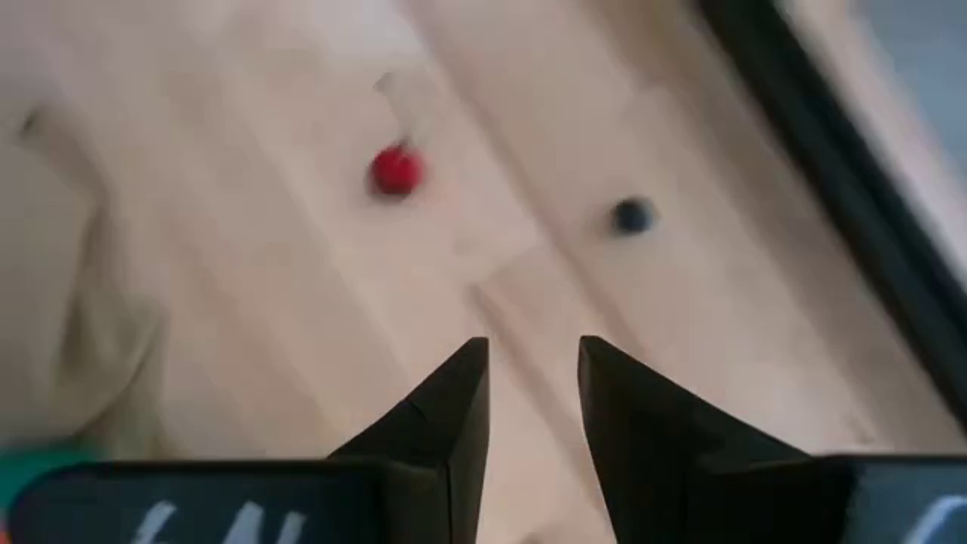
What is the fingertip distance to the red cherry? (Unit: centimetres)
=> 13.0 cm
